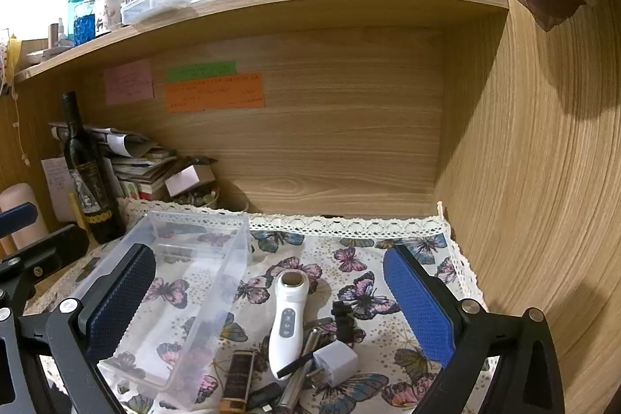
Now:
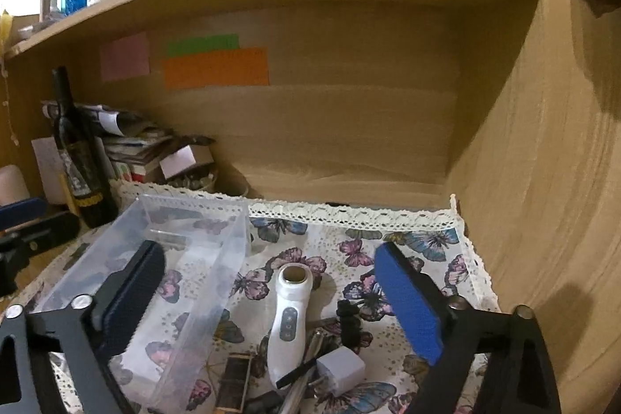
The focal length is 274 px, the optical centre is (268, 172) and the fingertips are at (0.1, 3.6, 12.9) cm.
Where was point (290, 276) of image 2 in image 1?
[288, 281]
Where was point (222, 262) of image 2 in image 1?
[225, 271]
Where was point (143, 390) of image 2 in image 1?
[154, 387]
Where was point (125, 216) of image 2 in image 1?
[134, 232]
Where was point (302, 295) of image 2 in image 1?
[299, 297]
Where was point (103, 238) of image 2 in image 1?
[113, 253]
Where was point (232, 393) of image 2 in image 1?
[237, 386]
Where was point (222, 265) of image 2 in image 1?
[225, 273]
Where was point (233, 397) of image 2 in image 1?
[238, 389]
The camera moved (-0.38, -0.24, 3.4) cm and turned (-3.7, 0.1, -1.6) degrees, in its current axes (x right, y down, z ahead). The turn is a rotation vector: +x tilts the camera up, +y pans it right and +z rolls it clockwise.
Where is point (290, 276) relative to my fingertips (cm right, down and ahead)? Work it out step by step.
Same point in image 1: (288, 281)
Lens distortion: too large to triangulate
Depth ~ 28.5 cm
Right of the camera ~ 2.4 cm
Down from the camera ~ 11.4 cm
Offset = (right, down, depth) - fingertips = (2.4, 11.4, 28.5) - (0.1, 3.6, 12.9) = (2.3, 7.8, 15.6) cm
Would closing now pinch that exact spot? no
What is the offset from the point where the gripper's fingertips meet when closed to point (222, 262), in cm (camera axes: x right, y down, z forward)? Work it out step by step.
Same point in image 1: (225, 271)
Lens distortion: too large to triangulate
Depth ~ 27.0 cm
Right of the camera ~ -4.8 cm
Down from the camera ~ 9.3 cm
Offset = (right, down, depth) - fingertips = (-4.8, 9.3, 27.0) - (0.1, 3.6, 12.9) = (-4.9, 5.7, 14.1) cm
Would closing now pinch that exact spot? no
